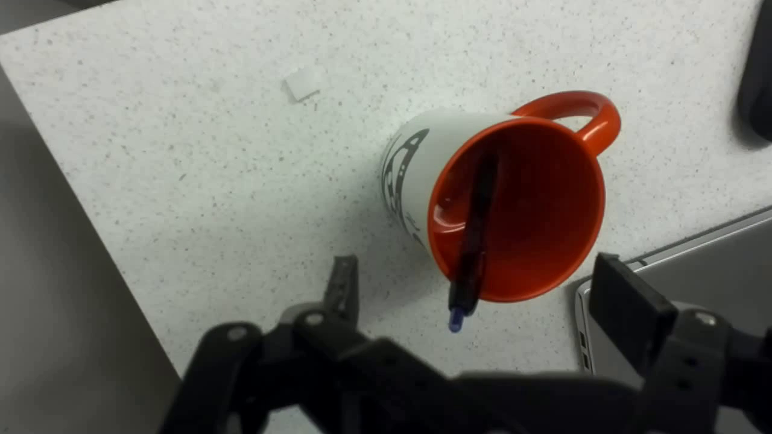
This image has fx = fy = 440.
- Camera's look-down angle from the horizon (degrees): 70
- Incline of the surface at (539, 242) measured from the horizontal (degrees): 89
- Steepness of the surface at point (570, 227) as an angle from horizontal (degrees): 85
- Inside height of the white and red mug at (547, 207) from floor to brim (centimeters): 9
